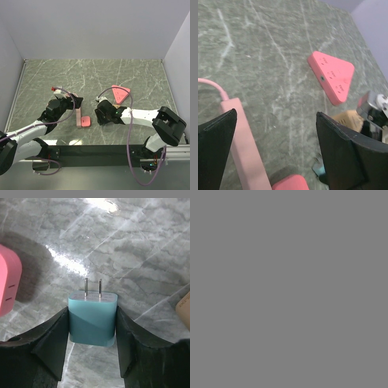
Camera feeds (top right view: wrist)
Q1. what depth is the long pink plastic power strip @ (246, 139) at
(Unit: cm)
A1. 20.9 centimetres

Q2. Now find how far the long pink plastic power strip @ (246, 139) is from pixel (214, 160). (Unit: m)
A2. 0.114 metres

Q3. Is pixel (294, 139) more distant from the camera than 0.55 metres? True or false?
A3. false

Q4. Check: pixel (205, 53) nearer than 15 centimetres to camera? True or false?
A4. false

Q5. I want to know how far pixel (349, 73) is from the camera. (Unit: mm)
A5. 435 millimetres

